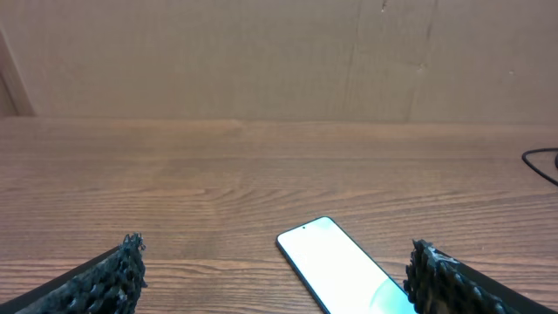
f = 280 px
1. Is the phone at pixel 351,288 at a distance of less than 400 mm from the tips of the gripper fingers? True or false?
True
